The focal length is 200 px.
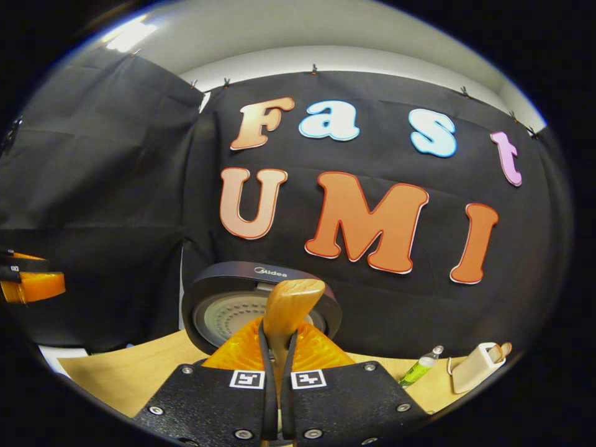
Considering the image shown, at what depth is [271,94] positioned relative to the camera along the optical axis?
78.2 centimetres

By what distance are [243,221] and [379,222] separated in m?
0.529

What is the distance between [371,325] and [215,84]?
5.523ft

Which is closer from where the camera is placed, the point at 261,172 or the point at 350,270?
the point at 350,270

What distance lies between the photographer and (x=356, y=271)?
1.989 feet

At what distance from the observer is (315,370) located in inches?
2.59

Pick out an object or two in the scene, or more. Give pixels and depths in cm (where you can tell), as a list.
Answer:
- lid (261,297)
- toaster (475,367)
- green bottle (420,367)
- spoon handle (289,307): 10.2 cm

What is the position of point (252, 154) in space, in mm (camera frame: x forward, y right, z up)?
(790, -187, 337)

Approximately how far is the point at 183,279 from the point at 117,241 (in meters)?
0.506

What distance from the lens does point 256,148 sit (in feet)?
2.581

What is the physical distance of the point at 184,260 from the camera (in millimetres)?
963

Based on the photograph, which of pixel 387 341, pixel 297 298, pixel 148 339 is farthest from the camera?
pixel 148 339

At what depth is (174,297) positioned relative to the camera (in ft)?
2.982

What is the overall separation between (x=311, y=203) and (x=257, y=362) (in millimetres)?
635

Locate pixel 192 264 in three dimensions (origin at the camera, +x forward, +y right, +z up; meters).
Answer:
(0.971, -0.588, -0.263)

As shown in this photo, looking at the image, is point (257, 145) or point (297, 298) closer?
point (297, 298)

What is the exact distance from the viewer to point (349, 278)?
614 mm

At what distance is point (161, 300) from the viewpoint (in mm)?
811
